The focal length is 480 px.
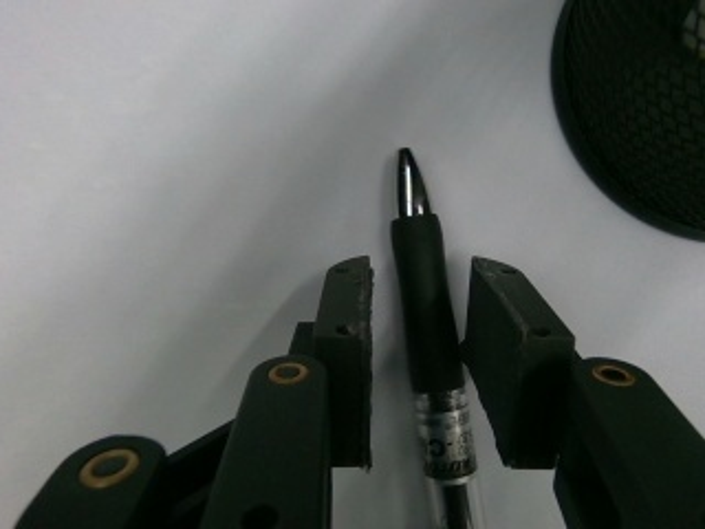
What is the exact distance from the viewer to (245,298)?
11.6 centimetres

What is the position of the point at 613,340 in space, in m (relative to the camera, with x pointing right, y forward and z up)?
(0.063, 0.112, -0.018)

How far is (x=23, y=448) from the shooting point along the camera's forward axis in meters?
0.118

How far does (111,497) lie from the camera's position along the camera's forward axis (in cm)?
5.2

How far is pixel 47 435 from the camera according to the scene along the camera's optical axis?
0.386 feet

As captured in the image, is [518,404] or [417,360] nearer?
[518,404]

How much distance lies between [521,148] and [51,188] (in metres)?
0.115

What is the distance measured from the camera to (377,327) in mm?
115

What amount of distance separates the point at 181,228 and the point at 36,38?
6.0 centimetres

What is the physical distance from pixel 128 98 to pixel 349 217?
0.062 metres

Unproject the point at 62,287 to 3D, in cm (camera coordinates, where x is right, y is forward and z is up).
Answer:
(-7.0, 11.9, -0.6)

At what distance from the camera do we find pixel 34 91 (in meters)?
0.121

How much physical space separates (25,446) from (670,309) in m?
0.159

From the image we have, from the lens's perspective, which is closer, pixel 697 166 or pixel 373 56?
pixel 697 166

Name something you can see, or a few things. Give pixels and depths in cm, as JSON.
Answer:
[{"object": "cup", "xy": [701, 122], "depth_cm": 8.6}, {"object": "pen", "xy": [426, 289], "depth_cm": 9.0}]

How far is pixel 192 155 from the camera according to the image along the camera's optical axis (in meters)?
0.118

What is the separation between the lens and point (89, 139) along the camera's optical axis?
120 mm

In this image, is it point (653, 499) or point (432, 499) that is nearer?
point (653, 499)
